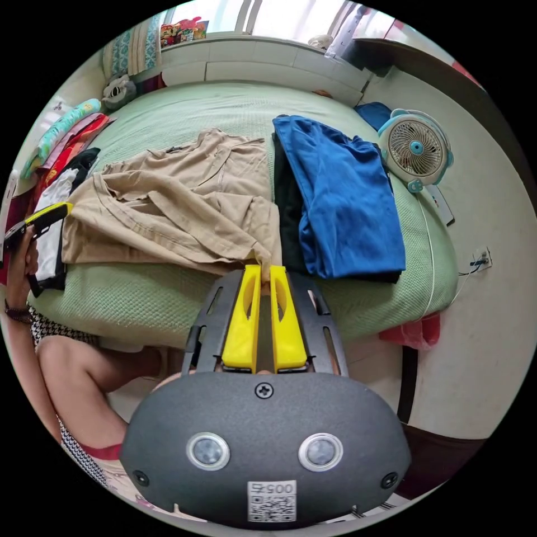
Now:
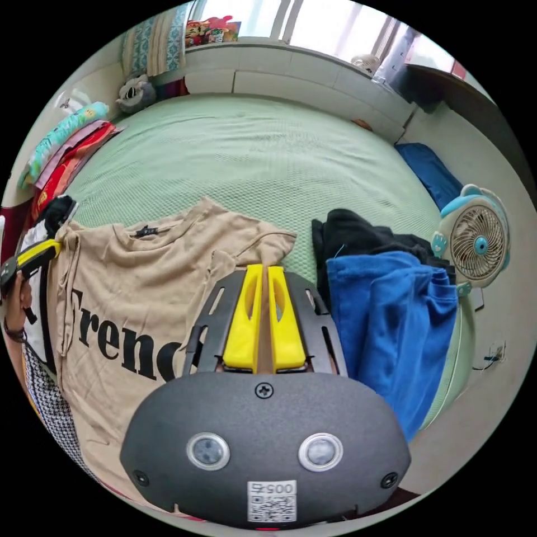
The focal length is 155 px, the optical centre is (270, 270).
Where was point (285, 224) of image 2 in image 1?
[256, 136]
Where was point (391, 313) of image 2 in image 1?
[301, 125]
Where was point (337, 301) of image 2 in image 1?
[277, 130]
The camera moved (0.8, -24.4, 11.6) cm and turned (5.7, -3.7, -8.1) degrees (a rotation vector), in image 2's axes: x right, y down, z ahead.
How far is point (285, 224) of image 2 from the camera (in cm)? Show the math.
In image 1: (256, 136)
Lens distortion: too large to triangulate
Estimated depth ≈ 23.5 cm
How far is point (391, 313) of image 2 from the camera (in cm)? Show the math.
In image 1: (301, 125)
Lens distortion: too large to triangulate
Estimated depth ≈ 9.2 cm
